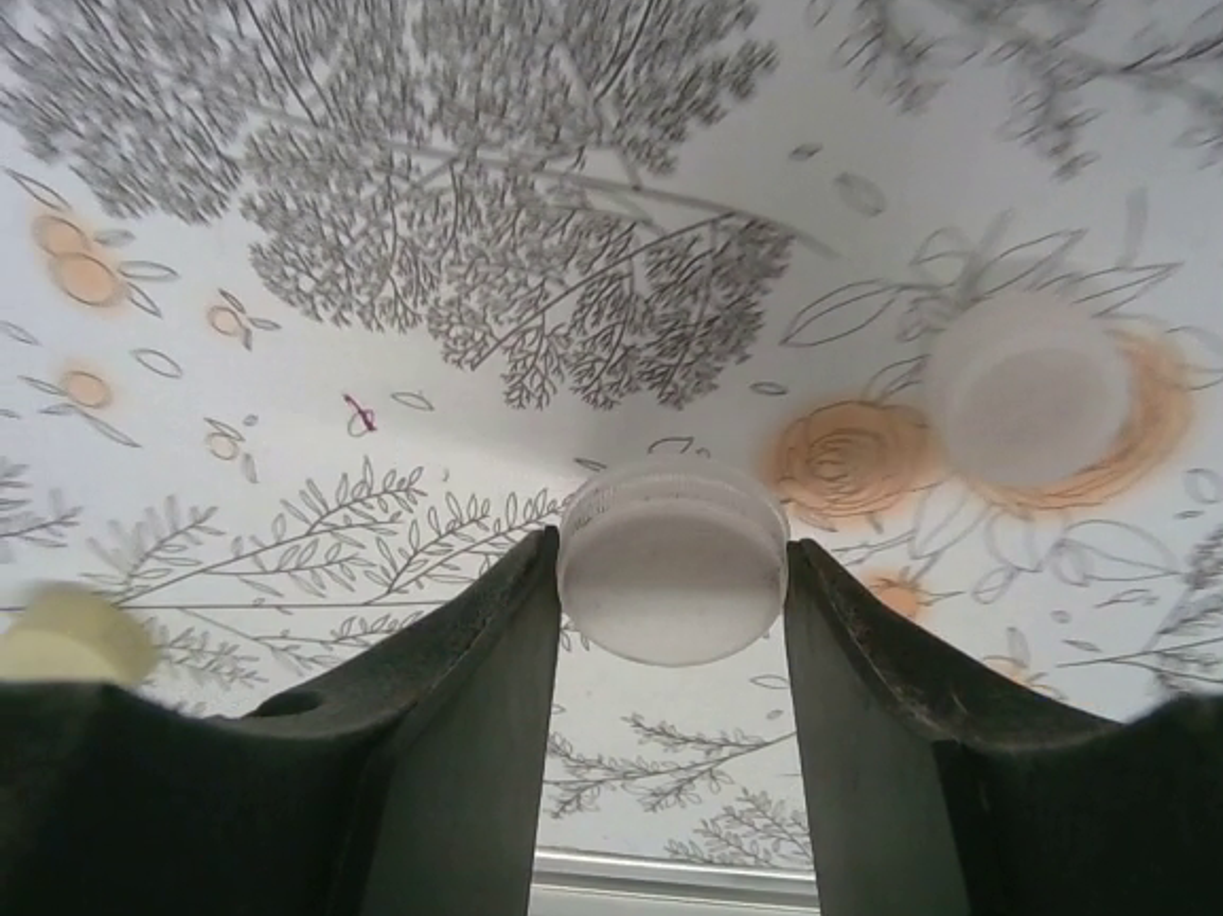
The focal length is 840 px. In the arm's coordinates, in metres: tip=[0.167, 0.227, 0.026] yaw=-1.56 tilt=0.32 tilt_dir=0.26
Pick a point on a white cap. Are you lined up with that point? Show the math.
White cap: at (670, 565)
Where the gripper would land: (672, 551)
Gap right in the picture ≈ 0.001 m
Gap up in the picture ≈ 0.006 m
Picture right, in the arm's axes = (cos(yaw), sin(yaw)) = (cos(-1.56), sin(-1.56)) = (0.011, -1.000)
Picture up, in the arm's axes = (-sin(yaw), cos(yaw)) = (1.000, 0.011)
Move = gap right × picture right + gap up × picture up = 0.001 × (0.011, -1.000) + 0.006 × (1.000, 0.011) = (0.006, -0.001) m
New position = tip + move = (0.167, 0.227) + (0.006, -0.001) = (0.173, 0.226) m
Length of the move = √(0.006² + (-0.001)²) = 0.006 m
Lined up (within 0.02 m)? 0.006 < 0.02, so yes
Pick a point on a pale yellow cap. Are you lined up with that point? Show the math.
Pale yellow cap: at (64, 637)
Where the gripper would land: (672, 551)
Gap right in the picture ≈ -0.136 m
Gap up in the picture ≈ -0.038 m
Picture right, in the arm's axes = (cos(yaw), sin(yaw)) = (cos(-1.56), sin(-1.56)) = (0.011, -1.000)
Picture up, in the arm's axes = (-sin(yaw), cos(yaw)) = (1.000, 0.011)
Move = gap right × picture right + gap up × picture up = -0.136 × (0.011, -1.000) + (-0.038) × (1.000, 0.011) = (-0.039, 0.136) m
New position = tip + move = (0.167, 0.227) + (-0.039, 0.136) = (0.128, 0.363) m
Length of the move = √((-0.039)² + 0.136²) = 0.141 m
Lined up (within 0.02 m)? 0.141 ≥ 0.02, so no
